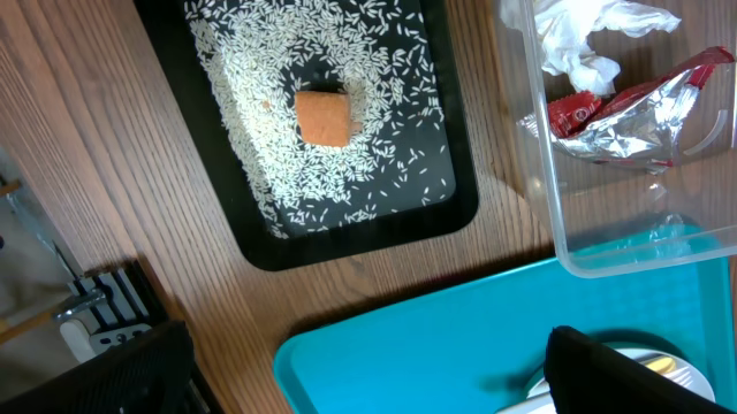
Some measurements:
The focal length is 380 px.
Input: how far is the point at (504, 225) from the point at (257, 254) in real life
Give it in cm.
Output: 20.8cm
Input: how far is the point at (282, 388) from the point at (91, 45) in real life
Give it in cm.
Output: 34.0cm
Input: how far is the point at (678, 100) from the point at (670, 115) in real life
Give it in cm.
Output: 1.5cm
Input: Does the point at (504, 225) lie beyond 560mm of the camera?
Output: no
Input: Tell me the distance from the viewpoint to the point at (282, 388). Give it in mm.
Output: 372mm
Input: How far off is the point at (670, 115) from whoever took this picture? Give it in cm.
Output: 26.0cm
